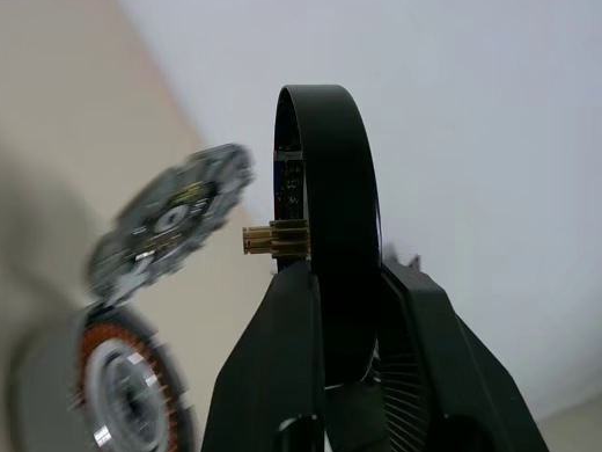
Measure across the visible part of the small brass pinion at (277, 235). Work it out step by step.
Actual span ≈ 1.0 cm
Edge pixels: (277, 220), (277, 259)
Span in pixels = 259 - 220 = 39 px
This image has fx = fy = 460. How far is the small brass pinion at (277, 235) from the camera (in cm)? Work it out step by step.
Distance from the camera = focal length × actual span / span in pixels = 460 × 1.0 / 39 = 11.8 cm
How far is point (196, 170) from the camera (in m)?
0.18
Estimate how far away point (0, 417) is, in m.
0.15
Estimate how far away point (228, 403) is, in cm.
6.3
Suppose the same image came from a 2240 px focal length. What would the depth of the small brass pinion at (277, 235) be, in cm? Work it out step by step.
Distance from the camera = focal length × actual span / span in pixels = 2240 × 1.0 / 39 = 57.4 cm
